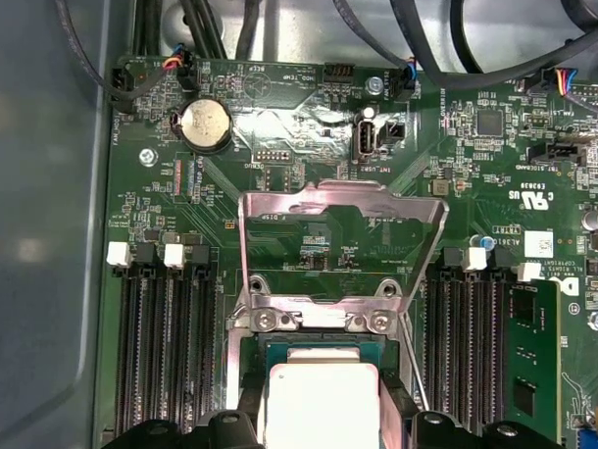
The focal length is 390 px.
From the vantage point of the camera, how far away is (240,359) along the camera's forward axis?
0.156 metres

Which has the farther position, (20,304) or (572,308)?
(572,308)

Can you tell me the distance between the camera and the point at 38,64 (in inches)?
4.60

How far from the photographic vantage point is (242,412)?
4.22 inches

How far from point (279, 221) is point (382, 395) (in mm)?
78

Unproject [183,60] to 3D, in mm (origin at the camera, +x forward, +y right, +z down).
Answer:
(148, -44, -63)

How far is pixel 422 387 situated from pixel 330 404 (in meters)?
0.040

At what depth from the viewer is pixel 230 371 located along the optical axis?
0.156m

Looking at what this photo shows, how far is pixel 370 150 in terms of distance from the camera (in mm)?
154

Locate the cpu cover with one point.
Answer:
[281, 204]

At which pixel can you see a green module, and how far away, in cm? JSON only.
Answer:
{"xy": [531, 350], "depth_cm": 14.3}

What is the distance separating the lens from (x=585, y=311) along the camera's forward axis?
0.548 feet

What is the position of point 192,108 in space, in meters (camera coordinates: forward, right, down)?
(0.159, -0.043, -0.047)

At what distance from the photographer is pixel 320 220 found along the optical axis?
163 mm

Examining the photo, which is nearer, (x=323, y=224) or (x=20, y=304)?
(x=20, y=304)

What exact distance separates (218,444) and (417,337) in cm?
9.9

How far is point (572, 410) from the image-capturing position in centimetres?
16.4

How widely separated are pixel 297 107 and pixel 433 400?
135mm
